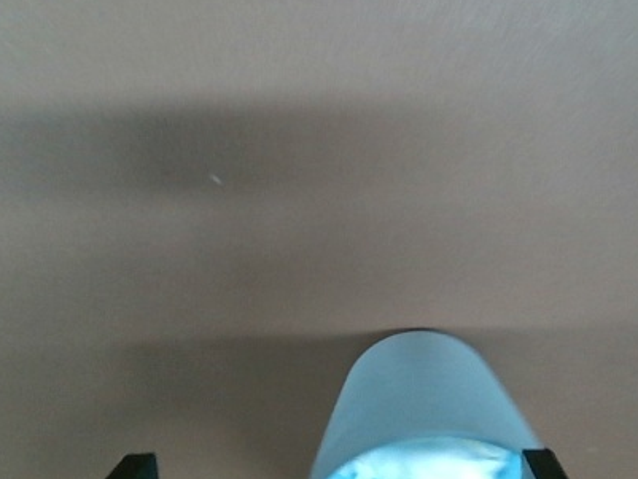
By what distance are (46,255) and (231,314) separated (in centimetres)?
6.8

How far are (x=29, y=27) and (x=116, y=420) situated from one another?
145mm

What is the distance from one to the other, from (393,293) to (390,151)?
5.1cm

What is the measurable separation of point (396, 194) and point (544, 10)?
0.250 ft

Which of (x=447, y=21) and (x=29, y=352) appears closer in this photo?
(x=447, y=21)

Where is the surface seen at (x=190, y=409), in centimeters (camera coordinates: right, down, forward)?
(-4.9, 6.5, 24.2)

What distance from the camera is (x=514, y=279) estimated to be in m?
0.214

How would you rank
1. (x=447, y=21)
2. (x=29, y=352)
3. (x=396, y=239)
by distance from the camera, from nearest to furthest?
(x=447, y=21), (x=396, y=239), (x=29, y=352)

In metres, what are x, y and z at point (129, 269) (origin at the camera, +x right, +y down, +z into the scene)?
(-0.067, 0.011, 0.228)

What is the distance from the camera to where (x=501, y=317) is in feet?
0.716

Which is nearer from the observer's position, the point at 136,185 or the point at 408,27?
the point at 408,27

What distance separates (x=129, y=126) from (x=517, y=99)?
0.425 ft

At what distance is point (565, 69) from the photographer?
0.192m

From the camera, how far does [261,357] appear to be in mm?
232

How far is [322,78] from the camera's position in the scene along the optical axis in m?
0.201

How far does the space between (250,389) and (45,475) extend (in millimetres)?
93

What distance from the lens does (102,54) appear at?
20.7 centimetres

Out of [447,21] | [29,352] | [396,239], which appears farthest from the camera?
[29,352]

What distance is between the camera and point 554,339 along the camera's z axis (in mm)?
219

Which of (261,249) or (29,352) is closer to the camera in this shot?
(261,249)

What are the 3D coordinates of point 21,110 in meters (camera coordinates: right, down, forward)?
(-0.099, -0.043, 0.215)

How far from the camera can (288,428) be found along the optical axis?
0.240 m

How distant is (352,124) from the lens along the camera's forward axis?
20.5cm
